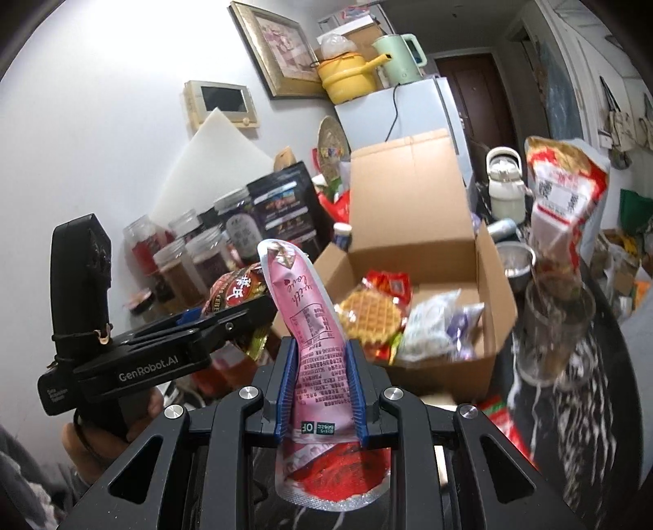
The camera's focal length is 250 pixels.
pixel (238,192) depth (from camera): 34 cm
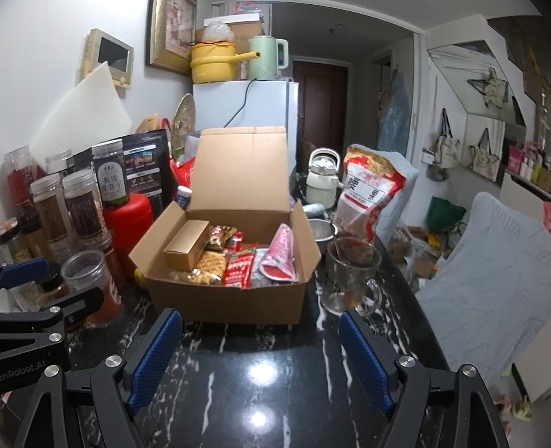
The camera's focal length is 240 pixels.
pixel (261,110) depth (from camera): 106 cm
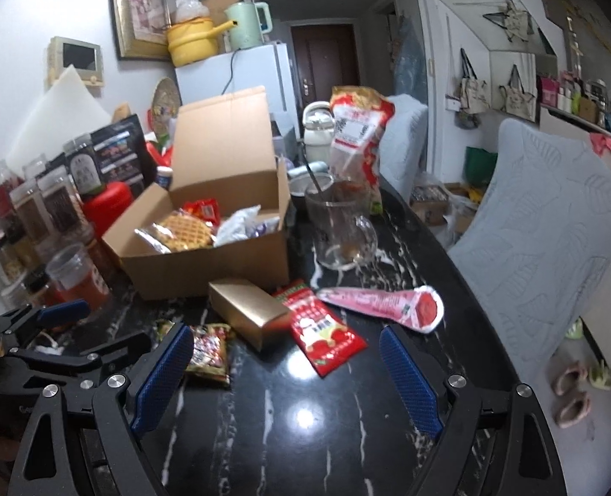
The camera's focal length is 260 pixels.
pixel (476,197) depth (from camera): 184 cm
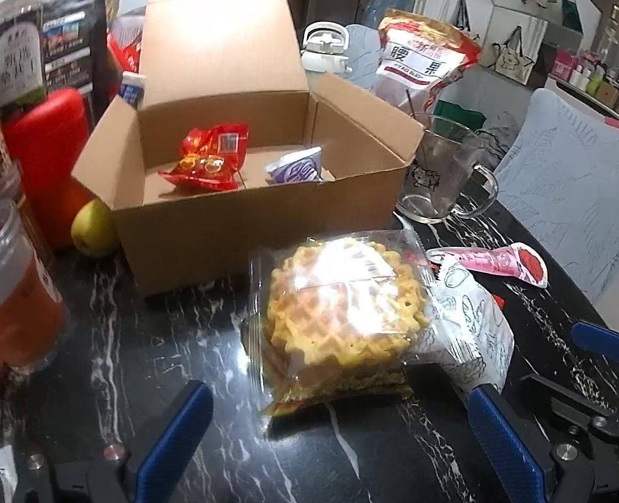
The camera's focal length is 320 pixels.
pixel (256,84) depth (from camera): 39 cm
